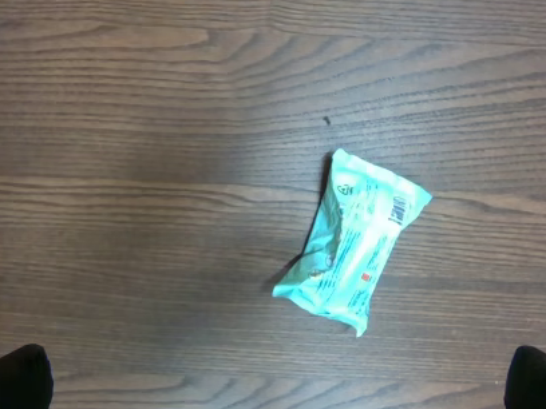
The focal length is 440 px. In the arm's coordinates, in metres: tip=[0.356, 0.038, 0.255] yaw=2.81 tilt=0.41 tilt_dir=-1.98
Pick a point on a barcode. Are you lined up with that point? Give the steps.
Barcode: pixel (399, 202)
Spot straight below the gripper: (260, 241)
Error right in the picture ~ 0.106 m
Error up in the picture ~ 0.033 m
Picture right, in the arm's axes = (cos(yaw), sin(yaw)) = (cos(2.81), sin(2.81)) = (-0.946, 0.326)
Picture up, in the arm's axes = (-sin(yaw), cos(yaw)) = (-0.326, -0.946)
Move = error right * picture right + error up * picture up = 0.106 * (-0.946, 0.326) + 0.033 * (-0.326, -0.946) = (-0.111, 0.003) m
Target = tip + move = (0.356, 0.038) + (-0.111, 0.003) = (0.245, 0.041) m
Length of the move = sqrt((-0.111)**2 + 0.003**2) = 0.111 m
Lined up (within 0.02 m)? 0.111 >= 0.02, so no
